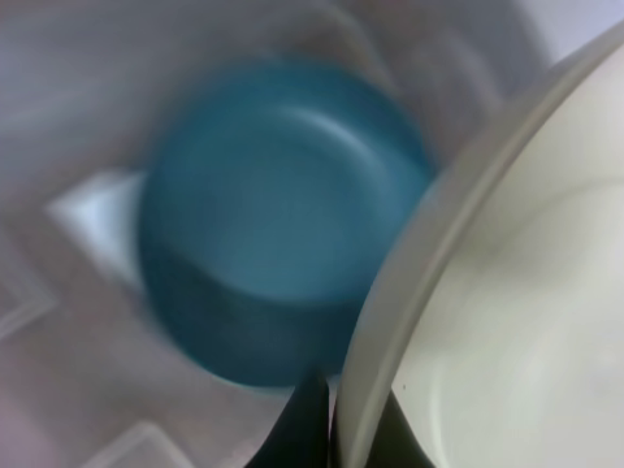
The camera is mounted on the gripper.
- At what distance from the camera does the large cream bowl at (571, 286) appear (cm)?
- 10.6cm.
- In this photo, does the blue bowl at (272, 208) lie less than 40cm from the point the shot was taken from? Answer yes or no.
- Yes.
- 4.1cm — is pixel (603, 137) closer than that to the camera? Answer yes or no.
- No.
